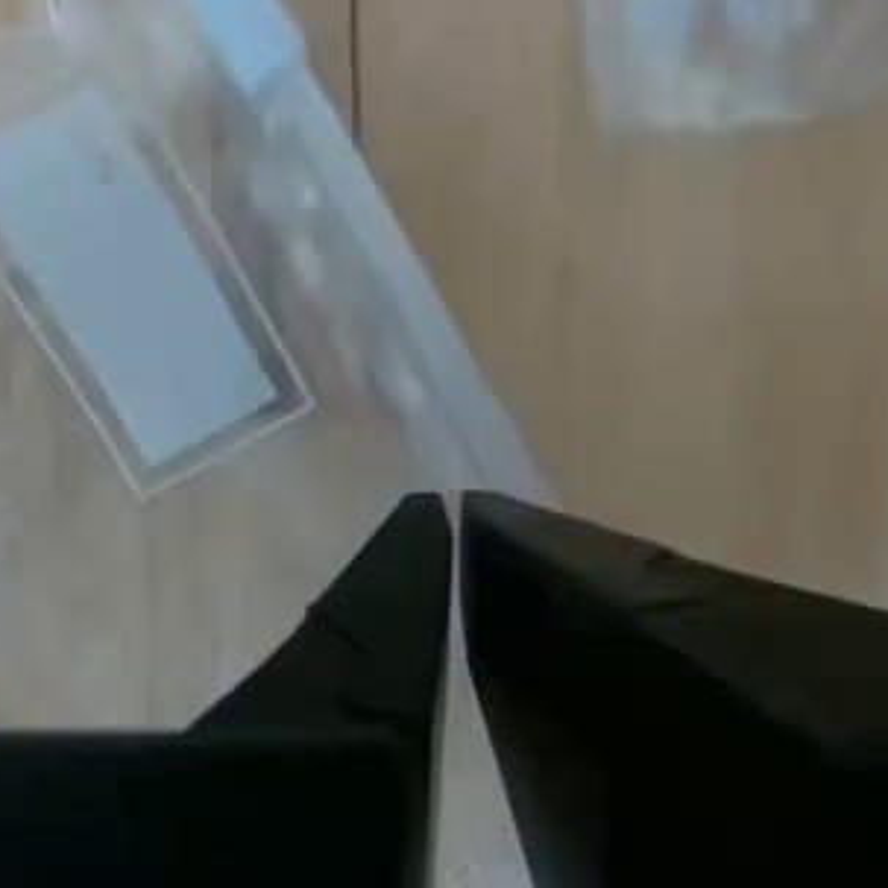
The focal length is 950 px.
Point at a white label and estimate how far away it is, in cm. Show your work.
Position in the image: (68, 194)
Endpoints: (26, 124), (216, 431)
Apparent span = √((216 - 26)² + (431 - 124)²) = 361 px
Actual span ≈ 4.7 cm
Distance = focal length × actual span / apparent span = 950 × 4.7 / 361 = 12.4 cm
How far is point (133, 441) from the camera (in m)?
0.129
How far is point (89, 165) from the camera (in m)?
0.123
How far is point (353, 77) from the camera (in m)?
0.119
